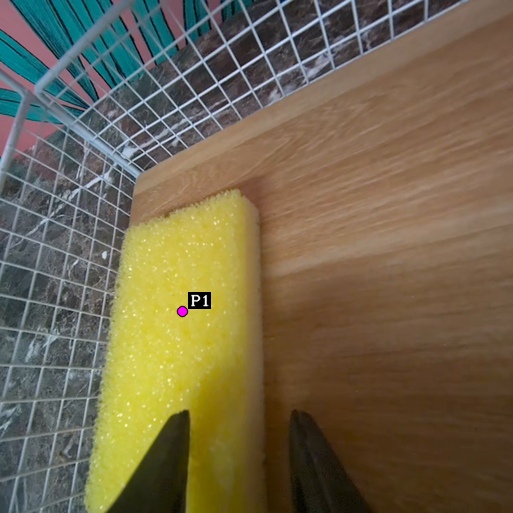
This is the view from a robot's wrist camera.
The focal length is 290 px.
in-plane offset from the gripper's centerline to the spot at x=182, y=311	left by 0.02 m; up by 0.02 m
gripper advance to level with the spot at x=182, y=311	0.04 m
